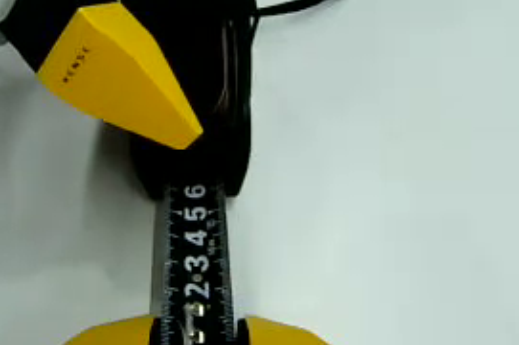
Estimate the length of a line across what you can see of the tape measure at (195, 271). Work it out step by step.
Actual size ~ 2.1 cm
Edge pixels: (161, 271), (228, 271)
Size in pixels = 228 - 161 = 67 px
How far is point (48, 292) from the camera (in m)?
0.140
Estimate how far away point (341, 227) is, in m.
0.155
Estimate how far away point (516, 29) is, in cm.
24.5
